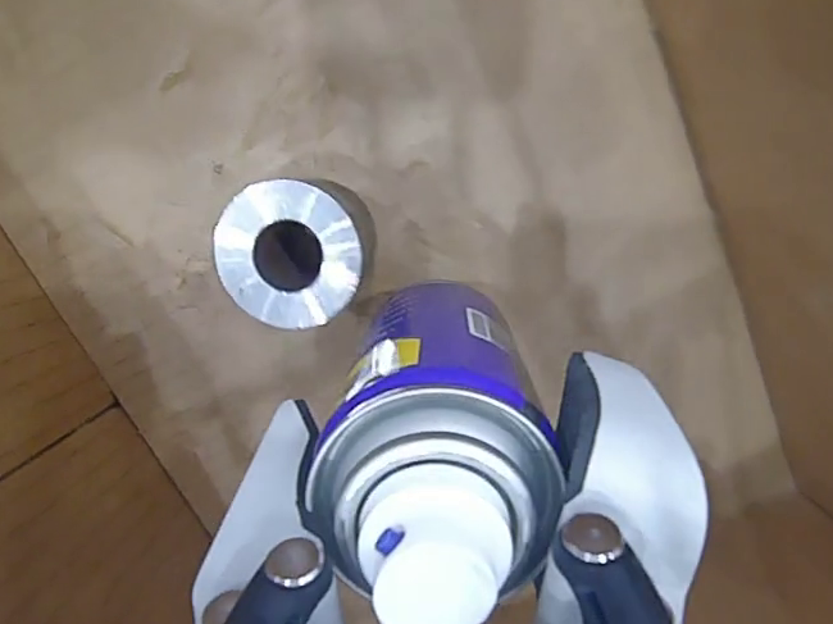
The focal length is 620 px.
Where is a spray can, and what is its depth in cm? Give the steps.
Pixel: (436, 478)
Edges: (309, 516), (542, 414)
Apparent span = √((542 − 309)² + (516 − 414)²) = 254 px
True span ≈ 4.5 cm
Distance from the camera = focal length × true span ÷ apparent span = 620 × 4.5 ÷ 254 = 11.0 cm
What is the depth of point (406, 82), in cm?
24.0
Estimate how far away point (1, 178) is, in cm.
25.6
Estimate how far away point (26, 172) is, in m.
0.255
